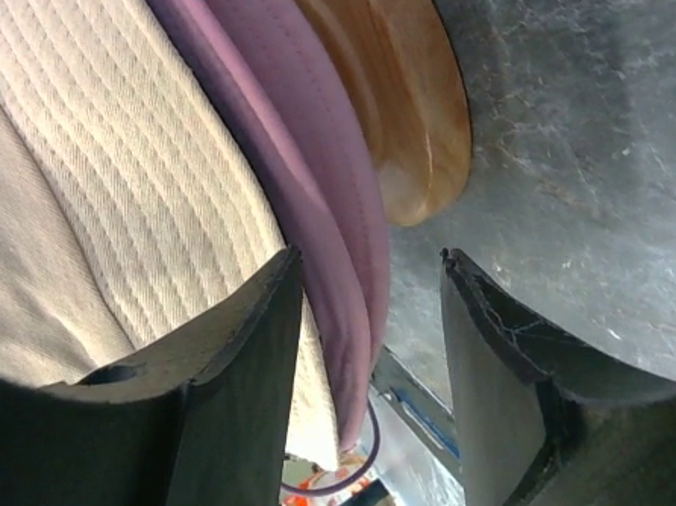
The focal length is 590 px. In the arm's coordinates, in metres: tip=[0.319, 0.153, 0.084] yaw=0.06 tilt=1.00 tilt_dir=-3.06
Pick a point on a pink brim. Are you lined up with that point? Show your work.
Pink brim: at (279, 141)
Spot straight below the gripper: (588, 149)
Gap right in the picture ≈ -0.039 m
Gap up in the picture ≈ 0.014 m
Picture right, in the arm's axes = (cos(yaw), sin(yaw)) = (cos(0.06), sin(0.06)) = (0.998, 0.060)
Picture up, in the arm's axes = (-sin(yaw), cos(yaw)) = (-0.060, 0.998)
Move = gap right × picture right + gap up × picture up = -0.039 × (0.998, 0.060) + 0.014 × (-0.060, 0.998) = (-0.040, 0.012) m
Target = tip + move = (0.319, 0.153) + (-0.040, 0.012) = (0.279, 0.165) m
Distance to move = √((-0.040)² + 0.012²) = 0.042 m
Lined up (within 0.02 m)? 0.042 ≥ 0.02, so no
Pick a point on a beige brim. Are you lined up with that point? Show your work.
Beige brim: at (105, 126)
Spot straight below the gripper: (588, 149)
Gap right in the picture ≈ -0.067 m
Gap up in the picture ≈ 0.017 m
Picture right, in the arm's axes = (cos(yaw), sin(yaw)) = (cos(0.06), sin(0.06)) = (0.998, 0.060)
Picture up, in the arm's axes = (-sin(yaw), cos(yaw)) = (-0.060, 0.998)
Move = gap right × picture right + gap up × picture up = -0.067 × (0.998, 0.060) + 0.017 × (-0.060, 0.998) = (-0.068, 0.013) m
Target = tip + move = (0.319, 0.153) + (-0.068, 0.013) = (0.251, 0.166) m
Distance to move = √((-0.068)² + 0.013²) = 0.069 m
Lined up (within 0.02 m)? 0.069 ≥ 0.02, so no
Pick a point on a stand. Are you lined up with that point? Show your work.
Stand: at (385, 65)
Spot straight below the gripper: (588, 149)
Gap right in the picture ≈ -0.078 m
Gap up in the picture ≈ -0.012 m (as if seen from straight overhead; perspective puts the point's pixel above the landing spot)
Picture right, in the arm's axes = (cos(yaw), sin(yaw)) = (cos(0.06), sin(0.06)) = (0.998, 0.060)
Picture up, in the arm's axes = (-sin(yaw), cos(yaw)) = (-0.060, 0.998)
Move = gap right × picture right + gap up × picture up = -0.078 × (0.998, 0.060) + (-0.012) × (-0.060, 0.998) = (-0.077, -0.017) m
Target = tip + move = (0.319, 0.153) + (-0.077, -0.017) = (0.242, 0.136) m
Distance to move = √((-0.077)² + (-0.017)²) = 0.079 m
Lined up (within 0.02 m)? 0.079 ≥ 0.02, so no
